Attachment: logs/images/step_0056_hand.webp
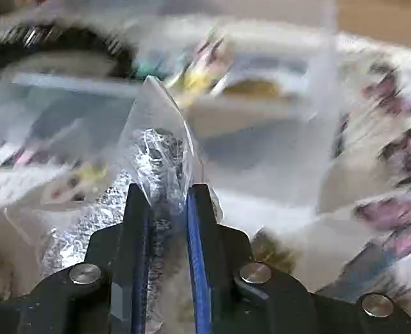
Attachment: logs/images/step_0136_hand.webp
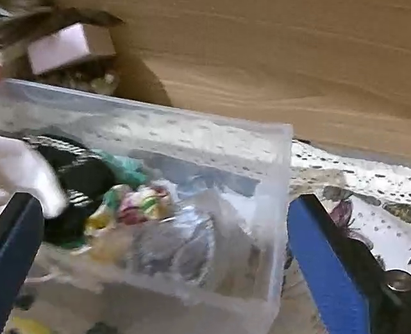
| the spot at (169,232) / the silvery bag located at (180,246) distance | 16 millimeters |
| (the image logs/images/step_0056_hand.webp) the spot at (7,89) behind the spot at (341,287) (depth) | 38 millimeters |
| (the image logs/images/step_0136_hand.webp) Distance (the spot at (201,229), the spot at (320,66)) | 265 millimeters |
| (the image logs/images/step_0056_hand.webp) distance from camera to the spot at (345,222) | 227 millimeters |
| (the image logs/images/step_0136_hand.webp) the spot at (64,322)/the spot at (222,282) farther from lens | The spot at (64,322) |
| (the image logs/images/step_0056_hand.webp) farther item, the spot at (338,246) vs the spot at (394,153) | The spot at (394,153) |
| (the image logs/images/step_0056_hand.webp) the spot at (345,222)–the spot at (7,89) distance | 229 millimeters |
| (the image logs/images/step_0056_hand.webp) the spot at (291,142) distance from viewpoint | 201 millimeters |
